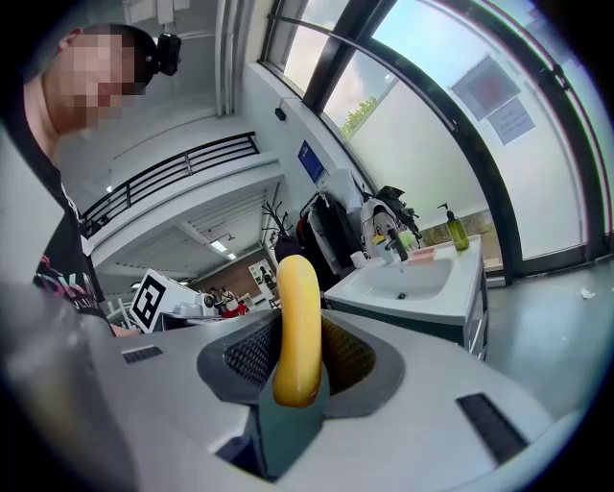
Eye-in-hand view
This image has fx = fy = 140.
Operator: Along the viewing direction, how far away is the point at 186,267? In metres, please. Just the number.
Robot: 4.2
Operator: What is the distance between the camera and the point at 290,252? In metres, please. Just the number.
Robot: 1.4
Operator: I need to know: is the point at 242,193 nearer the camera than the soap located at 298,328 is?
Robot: no
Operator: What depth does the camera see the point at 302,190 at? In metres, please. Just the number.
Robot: 2.1
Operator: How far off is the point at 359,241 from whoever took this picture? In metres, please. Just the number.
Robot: 1.2
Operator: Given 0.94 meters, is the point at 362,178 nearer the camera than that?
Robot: no
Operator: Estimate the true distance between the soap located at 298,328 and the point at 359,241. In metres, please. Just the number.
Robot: 1.2
